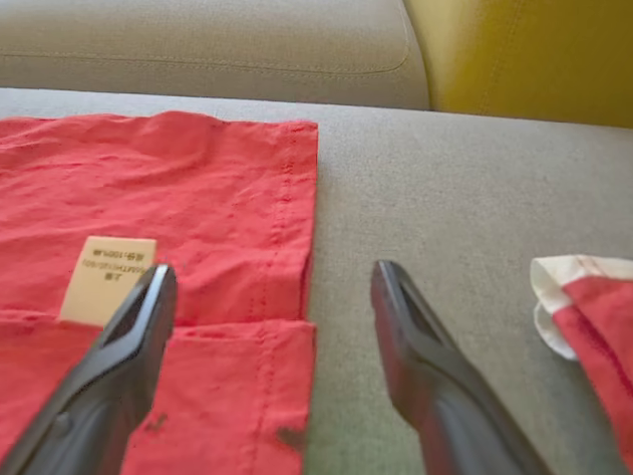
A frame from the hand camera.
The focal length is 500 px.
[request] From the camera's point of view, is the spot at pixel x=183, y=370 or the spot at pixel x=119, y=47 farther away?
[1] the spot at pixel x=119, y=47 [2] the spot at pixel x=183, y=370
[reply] 1
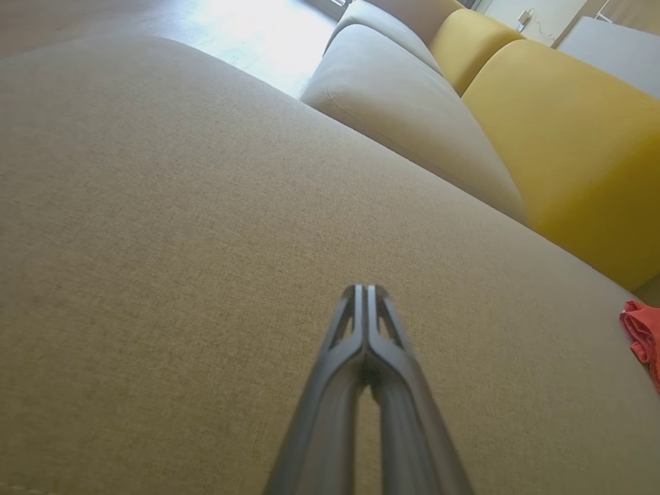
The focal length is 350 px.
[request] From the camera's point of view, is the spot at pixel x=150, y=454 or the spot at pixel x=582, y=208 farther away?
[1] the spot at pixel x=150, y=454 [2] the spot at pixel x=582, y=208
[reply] 2
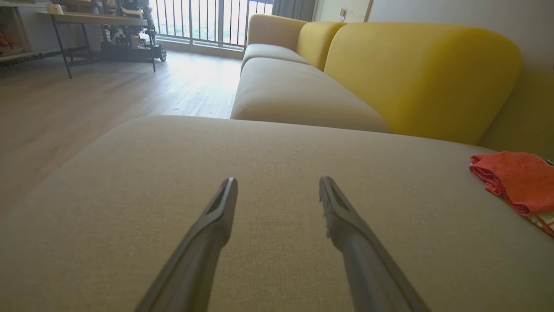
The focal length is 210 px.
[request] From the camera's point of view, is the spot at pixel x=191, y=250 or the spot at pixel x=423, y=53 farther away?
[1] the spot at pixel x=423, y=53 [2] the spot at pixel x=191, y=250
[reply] 1
